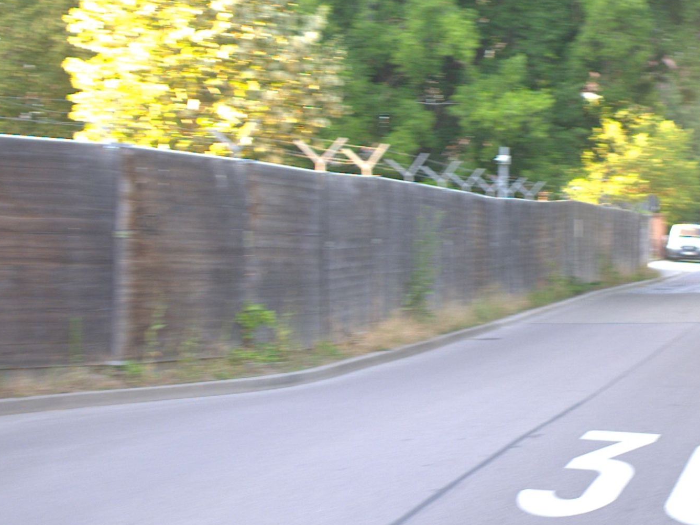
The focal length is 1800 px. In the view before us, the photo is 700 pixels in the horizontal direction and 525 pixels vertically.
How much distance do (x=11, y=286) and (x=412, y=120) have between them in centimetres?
2335

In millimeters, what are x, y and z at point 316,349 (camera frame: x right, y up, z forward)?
(-373, -974, 20200)

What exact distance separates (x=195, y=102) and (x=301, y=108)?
1.46 metres

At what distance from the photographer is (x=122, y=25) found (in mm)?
25836

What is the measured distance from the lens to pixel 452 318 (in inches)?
1043

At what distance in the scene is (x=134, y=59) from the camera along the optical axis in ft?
79.8

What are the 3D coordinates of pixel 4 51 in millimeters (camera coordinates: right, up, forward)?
(-5601, 3397, 29225)

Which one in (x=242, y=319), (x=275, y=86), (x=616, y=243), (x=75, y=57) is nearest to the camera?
(x=242, y=319)

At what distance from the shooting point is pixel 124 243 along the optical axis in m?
16.8

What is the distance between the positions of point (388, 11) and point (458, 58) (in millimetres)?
3141

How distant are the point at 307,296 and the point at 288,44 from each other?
19.4 feet

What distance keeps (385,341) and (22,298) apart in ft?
24.0

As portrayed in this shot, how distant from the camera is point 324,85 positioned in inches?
983

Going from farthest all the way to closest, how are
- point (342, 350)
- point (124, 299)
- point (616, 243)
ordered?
point (616, 243)
point (342, 350)
point (124, 299)

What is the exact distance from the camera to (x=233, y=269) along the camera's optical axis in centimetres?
1853

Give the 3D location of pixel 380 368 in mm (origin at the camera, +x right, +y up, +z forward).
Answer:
(350, -1225, 20980)

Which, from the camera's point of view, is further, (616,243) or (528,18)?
(616,243)

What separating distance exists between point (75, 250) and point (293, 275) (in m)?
3.98

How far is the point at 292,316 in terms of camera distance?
19.8 meters

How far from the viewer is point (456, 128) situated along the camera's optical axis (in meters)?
43.4

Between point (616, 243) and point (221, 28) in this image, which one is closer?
point (221, 28)

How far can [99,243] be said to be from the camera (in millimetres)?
16611

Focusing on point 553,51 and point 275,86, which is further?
point 553,51
